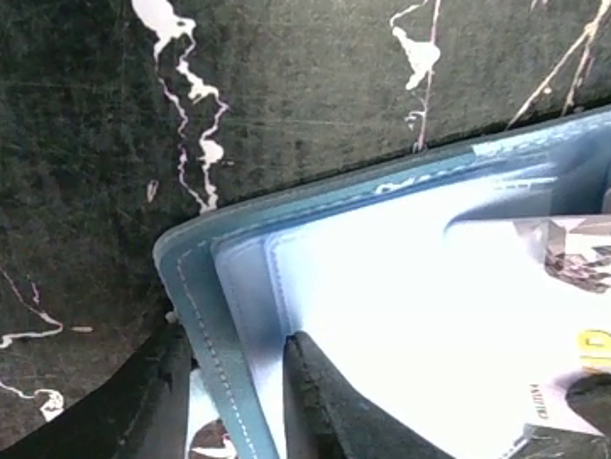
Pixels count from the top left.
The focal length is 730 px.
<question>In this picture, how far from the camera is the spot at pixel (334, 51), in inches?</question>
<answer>about 4.3 inches</answer>
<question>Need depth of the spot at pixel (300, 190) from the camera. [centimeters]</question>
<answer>about 12.6 centimeters</answer>
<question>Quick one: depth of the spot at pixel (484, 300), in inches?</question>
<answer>about 5.8 inches</answer>
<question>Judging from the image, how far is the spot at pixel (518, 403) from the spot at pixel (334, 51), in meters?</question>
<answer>about 0.102 meters</answer>
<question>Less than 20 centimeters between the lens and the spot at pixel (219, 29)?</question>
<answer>yes</answer>
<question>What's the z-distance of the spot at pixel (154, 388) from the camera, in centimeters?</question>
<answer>about 10.4 centimeters</answer>
